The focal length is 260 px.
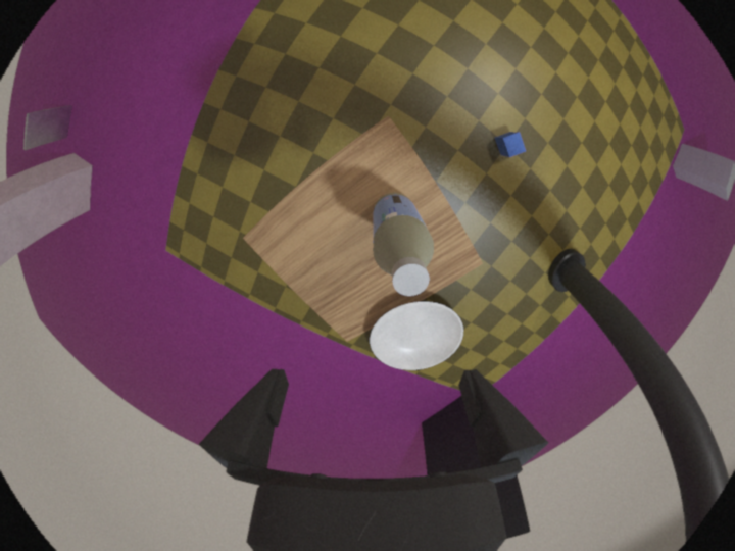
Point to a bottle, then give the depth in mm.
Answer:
[401, 243], 228 mm

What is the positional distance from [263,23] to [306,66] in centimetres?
11.1

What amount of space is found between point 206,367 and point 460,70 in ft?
7.24

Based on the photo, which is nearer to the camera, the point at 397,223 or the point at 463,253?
the point at 397,223

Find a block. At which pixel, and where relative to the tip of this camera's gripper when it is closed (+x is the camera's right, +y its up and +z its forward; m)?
(509,144), offset (0.193, 0.230, 0.175)

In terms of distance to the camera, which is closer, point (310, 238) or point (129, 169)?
point (310, 238)

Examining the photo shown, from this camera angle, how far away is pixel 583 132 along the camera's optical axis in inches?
11.07

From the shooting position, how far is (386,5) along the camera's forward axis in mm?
216

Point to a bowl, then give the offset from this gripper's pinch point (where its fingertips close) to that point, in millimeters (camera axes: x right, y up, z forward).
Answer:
(417, 336), offset (94, -71, 380)

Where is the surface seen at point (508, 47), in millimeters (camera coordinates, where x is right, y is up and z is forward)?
(208, 335, 232)

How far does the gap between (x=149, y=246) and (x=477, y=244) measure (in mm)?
1652

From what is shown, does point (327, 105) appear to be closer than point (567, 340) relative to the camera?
Yes

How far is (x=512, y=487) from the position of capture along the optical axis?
35.72 inches

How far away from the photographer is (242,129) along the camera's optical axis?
31.1 cm

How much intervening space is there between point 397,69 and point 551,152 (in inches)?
10.68

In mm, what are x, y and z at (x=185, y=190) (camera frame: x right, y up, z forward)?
(-317, 148, 355)

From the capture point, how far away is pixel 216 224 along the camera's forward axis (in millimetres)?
389

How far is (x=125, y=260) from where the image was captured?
3.914 feet

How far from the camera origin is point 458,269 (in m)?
0.42

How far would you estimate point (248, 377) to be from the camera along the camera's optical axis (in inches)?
65.43
